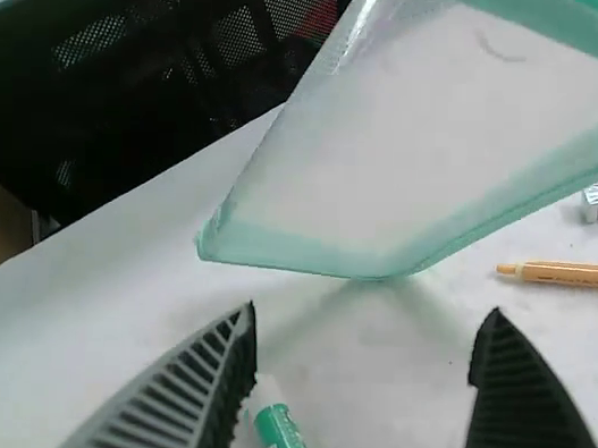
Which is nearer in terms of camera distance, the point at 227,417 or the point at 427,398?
the point at 227,417

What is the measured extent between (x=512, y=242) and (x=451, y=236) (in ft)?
0.267

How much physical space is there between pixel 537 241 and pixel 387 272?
9.3 centimetres

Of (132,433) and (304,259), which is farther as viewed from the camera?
(304,259)

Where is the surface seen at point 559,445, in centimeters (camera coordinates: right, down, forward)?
(4.2, 3.6, 8.4)

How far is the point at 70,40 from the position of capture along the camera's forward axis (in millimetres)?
422

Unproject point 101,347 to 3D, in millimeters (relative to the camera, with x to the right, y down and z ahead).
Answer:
(-144, 90, 373)

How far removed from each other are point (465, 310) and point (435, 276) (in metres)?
0.031

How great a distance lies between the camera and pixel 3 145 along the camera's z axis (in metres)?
0.493

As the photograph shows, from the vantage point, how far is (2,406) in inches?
14.41

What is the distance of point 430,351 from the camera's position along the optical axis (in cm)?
28.9

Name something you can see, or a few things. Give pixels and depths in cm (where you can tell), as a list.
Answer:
- table (25, 335): 41.0 cm
- glue stick (287, 447): 26.2 cm
- pouch (455, 130)

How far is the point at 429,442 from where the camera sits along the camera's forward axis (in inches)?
10.07

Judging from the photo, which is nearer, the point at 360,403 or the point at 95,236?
the point at 360,403

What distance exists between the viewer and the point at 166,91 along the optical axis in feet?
1.729

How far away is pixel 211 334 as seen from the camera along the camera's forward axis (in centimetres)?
11.6

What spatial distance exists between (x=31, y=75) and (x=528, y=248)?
414mm

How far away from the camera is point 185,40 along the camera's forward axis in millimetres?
491
